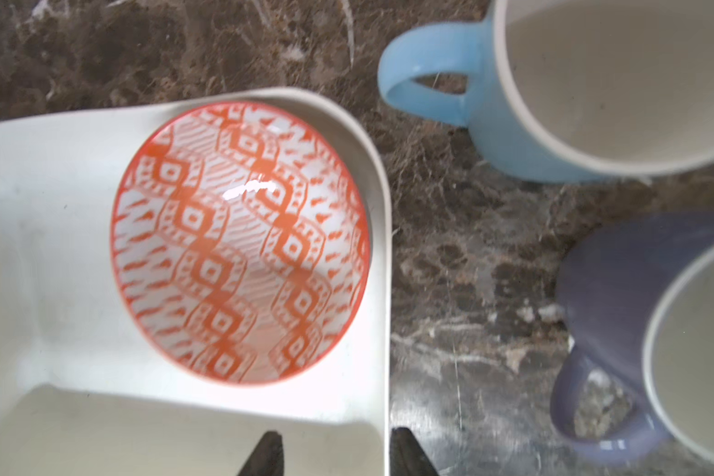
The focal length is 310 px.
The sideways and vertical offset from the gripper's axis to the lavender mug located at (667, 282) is 4.5in right and 1.5in up.
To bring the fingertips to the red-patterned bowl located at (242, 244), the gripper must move 1.8in left, 1.1in up and 3.3in forward.
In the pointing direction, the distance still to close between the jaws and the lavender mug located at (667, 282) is 1.2in.
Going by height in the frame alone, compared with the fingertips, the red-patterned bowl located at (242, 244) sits higher.
